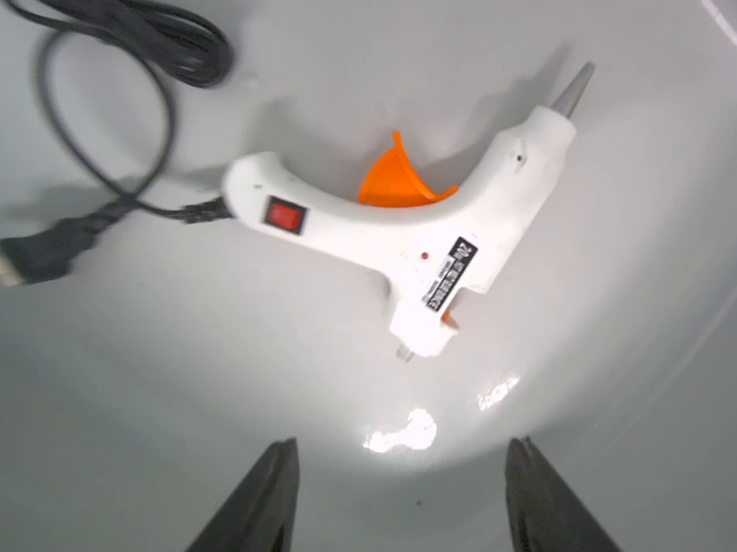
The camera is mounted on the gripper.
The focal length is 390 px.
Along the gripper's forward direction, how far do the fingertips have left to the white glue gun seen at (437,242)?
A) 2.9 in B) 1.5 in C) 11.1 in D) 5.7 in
A) 2.9 in

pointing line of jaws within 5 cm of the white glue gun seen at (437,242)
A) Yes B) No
A) Yes

